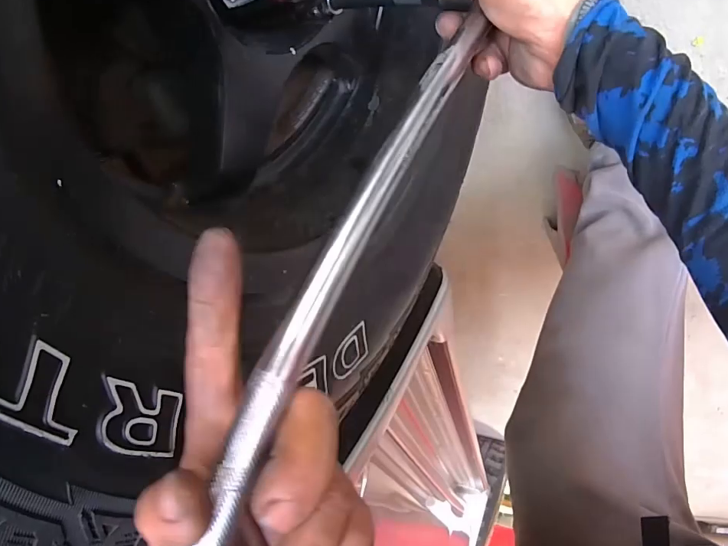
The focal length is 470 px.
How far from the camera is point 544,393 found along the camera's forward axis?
42.8 cm

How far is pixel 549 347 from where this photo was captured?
1.574ft

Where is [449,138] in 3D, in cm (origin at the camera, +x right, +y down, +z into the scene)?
(7.9, -12.7, 42.8)

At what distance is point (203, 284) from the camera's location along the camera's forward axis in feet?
0.547

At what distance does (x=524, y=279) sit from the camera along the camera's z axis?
3.398ft

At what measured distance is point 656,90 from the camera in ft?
0.593

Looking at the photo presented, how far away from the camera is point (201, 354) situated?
0.170m

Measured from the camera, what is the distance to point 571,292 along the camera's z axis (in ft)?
1.672

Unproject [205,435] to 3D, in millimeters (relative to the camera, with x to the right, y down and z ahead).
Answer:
(-65, 63, 172)

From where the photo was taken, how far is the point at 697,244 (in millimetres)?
199

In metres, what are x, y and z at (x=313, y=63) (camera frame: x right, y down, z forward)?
(-0.058, -0.200, 0.429)

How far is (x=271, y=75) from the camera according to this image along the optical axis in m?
0.293
